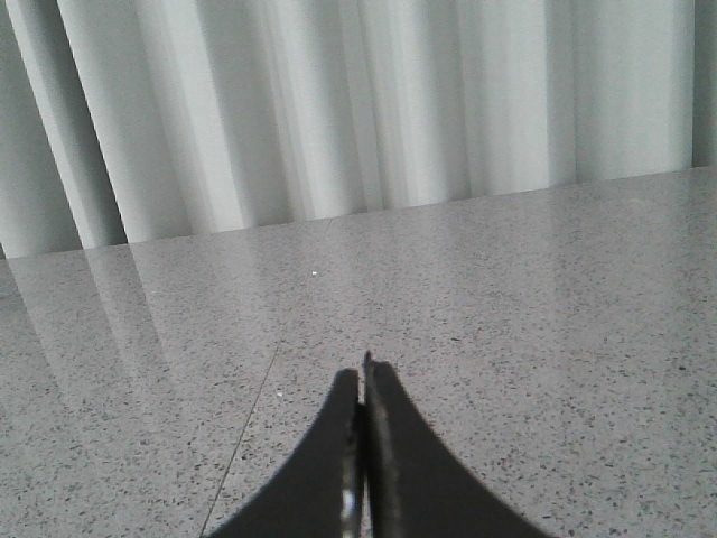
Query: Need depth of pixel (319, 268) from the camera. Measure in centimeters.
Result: 53.3 centimeters.
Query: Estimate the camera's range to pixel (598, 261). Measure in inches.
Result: 17.5 inches.
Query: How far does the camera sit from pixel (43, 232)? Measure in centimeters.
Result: 76.7 centimeters.
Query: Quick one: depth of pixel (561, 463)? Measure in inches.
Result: 9.6 inches.
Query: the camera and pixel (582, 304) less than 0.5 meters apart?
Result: Yes.
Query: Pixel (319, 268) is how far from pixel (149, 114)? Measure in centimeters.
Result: 34.4 centimeters.
